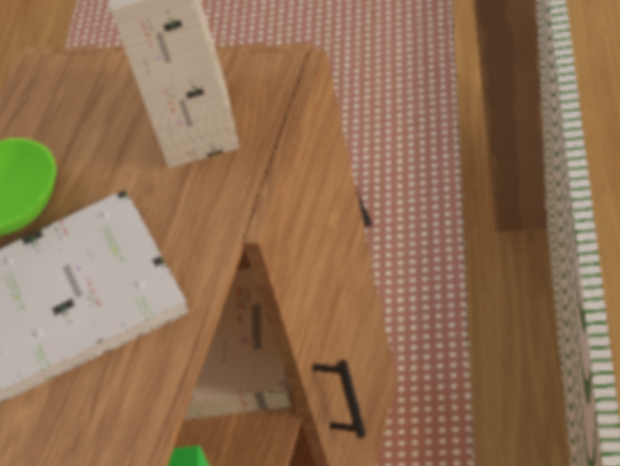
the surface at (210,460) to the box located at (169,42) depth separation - 0.20 m
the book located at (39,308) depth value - 1.01 m
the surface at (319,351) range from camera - 1.22 m
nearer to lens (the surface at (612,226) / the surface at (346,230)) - the surface at (346,230)
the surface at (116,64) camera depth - 1.22 m
